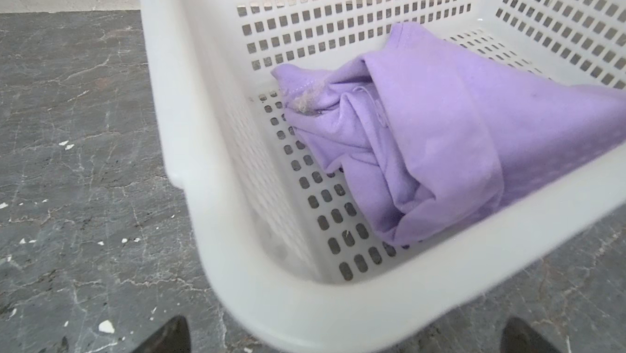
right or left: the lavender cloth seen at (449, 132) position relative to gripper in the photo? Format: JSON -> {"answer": "right"}
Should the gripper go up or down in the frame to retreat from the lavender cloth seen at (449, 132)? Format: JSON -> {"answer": "down"}
